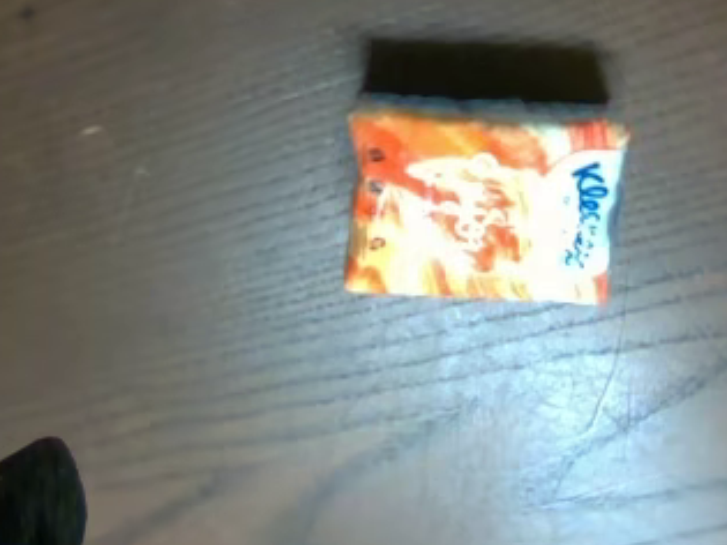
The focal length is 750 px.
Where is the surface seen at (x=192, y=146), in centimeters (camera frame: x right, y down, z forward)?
(-4.9, -3.7, 22.3)

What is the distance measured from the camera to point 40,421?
27.4 cm

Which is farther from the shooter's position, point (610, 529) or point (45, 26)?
point (610, 529)

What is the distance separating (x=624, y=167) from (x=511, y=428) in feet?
0.323

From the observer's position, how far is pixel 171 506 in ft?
0.939

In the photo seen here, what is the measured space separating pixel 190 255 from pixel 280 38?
0.074 m

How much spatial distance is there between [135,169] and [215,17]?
53 mm

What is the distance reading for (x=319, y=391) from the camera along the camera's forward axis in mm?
258

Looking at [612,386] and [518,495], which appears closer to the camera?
[612,386]

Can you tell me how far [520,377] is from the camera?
24.8 centimetres

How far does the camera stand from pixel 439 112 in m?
0.190

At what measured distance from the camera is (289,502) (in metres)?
0.280

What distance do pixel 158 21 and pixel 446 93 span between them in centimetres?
8.2

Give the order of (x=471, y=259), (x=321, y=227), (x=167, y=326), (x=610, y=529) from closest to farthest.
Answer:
(x=471, y=259) < (x=321, y=227) < (x=167, y=326) < (x=610, y=529)

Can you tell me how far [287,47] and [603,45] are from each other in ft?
0.288

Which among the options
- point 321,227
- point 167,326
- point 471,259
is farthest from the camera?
point 167,326

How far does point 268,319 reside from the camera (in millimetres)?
247

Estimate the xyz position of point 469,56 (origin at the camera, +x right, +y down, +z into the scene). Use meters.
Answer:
(0.030, -0.060, 0.203)

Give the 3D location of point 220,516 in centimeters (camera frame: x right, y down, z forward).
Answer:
(-5.1, 8.8, 28.6)

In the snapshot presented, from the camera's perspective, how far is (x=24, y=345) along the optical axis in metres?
0.260

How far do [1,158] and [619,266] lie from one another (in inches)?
7.45

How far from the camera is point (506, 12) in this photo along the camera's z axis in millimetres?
196

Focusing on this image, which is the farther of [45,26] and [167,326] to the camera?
[167,326]
